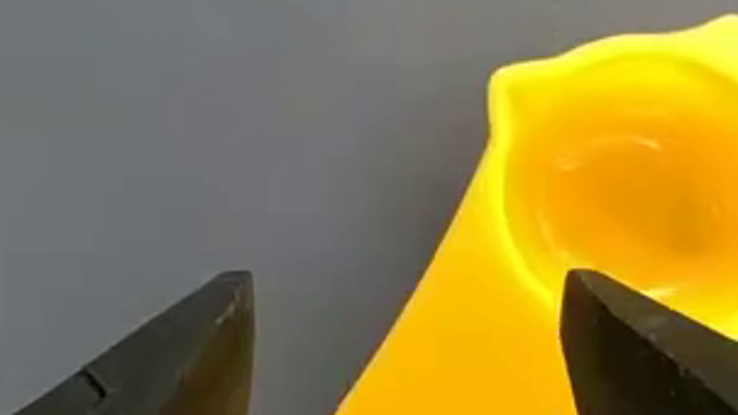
[INFO] the spot at pixel x=511, y=269 depth from viewpoint: 13 cm.
[INFO] camera-nearest of the spot at pixel x=680, y=286 and the spot at pixel x=25, y=257: The spot at pixel x=680, y=286.
[INFO] the spot at pixel x=419, y=86 depth estimate: 17 cm.
[INFO] the spot at pixel x=86, y=1 camera range: 19 cm.
